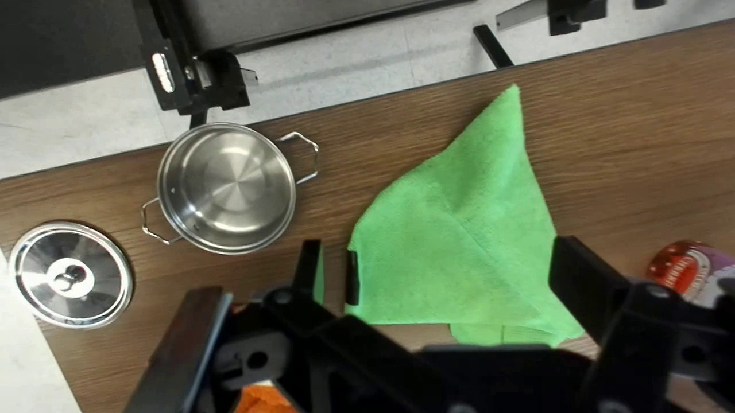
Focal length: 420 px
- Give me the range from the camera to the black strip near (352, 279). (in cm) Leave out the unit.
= 34.7
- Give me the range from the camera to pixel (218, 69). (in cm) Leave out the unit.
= 29.1
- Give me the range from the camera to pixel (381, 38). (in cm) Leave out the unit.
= 95.0
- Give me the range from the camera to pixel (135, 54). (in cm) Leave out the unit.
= 25.7
